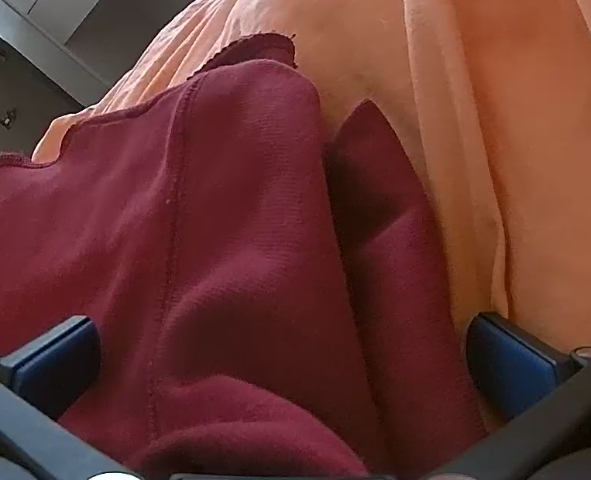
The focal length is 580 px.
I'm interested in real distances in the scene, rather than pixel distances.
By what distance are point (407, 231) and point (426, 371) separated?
0.132 ft

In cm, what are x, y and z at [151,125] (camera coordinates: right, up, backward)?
(-5.5, 4.3, -21.1)

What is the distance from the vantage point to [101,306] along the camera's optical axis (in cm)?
17.4

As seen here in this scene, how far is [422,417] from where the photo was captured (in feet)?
0.423

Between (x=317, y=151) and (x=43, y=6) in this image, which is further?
(x=43, y=6)

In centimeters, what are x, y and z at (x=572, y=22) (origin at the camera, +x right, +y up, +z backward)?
(8.7, 6.6, -15.5)

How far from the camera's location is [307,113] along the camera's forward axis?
0.594 ft

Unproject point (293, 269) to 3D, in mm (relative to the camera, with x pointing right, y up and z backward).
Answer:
(-1, -7, -145)

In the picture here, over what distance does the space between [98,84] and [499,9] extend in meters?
2.016

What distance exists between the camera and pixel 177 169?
188mm

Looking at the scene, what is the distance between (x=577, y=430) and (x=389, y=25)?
174 mm

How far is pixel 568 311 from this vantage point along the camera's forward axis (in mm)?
124

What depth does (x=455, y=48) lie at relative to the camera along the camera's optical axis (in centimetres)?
16.8

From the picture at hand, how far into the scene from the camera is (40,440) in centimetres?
6.7

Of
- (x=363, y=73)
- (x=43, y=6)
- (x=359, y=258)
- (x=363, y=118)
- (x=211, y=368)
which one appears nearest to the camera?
(x=211, y=368)

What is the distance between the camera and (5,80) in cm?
226.1

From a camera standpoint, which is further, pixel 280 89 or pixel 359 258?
pixel 280 89

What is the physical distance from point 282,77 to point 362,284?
80 millimetres

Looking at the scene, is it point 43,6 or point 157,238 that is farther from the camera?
point 43,6

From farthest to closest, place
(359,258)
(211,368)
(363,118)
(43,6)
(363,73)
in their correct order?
(43,6)
(363,73)
(363,118)
(359,258)
(211,368)

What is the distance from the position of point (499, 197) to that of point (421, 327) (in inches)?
1.59

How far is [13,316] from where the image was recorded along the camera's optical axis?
0.556 feet

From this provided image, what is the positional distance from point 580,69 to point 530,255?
5.9 centimetres
